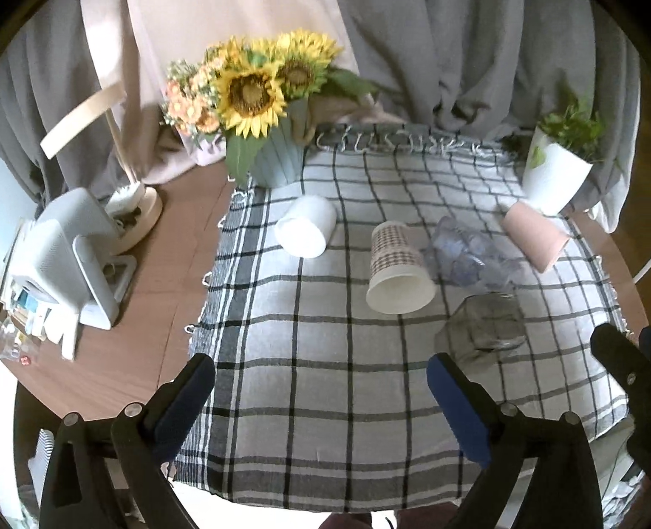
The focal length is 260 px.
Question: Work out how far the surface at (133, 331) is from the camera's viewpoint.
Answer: Roughly 302 mm from the viewpoint.

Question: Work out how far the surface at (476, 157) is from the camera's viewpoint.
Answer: Roughly 494 mm from the viewpoint.

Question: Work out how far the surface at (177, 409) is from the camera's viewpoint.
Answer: Roughly 67 mm from the viewpoint.

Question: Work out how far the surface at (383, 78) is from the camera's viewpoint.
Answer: Roughly 457 mm from the viewpoint.

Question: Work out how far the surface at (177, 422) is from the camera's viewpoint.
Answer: Roughly 65 mm from the viewpoint.

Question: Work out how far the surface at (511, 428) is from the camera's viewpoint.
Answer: Roughly 53 mm from the viewpoint.

